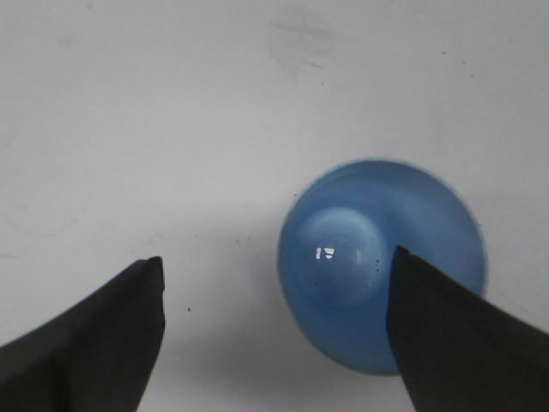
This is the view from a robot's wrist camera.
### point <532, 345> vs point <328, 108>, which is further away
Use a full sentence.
In this photo, of point <532, 345> and point <328, 108>, the more distant one is point <328, 108>.

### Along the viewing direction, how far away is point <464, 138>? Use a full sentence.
The distance from the camera to point <464, 138> is 24.4 cm.

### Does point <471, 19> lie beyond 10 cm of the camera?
Yep

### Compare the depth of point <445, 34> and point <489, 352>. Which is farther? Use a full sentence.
In terms of distance to the camera, between point <445, 34> and point <489, 352> the larger belongs to point <445, 34>.

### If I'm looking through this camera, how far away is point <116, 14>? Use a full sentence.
Point <116, 14> appears at a camera distance of 24.3 cm.

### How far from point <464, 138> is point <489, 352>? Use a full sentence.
The real-world distance between point <489, 352> and point <464, 138> is approximately 19.2 cm.

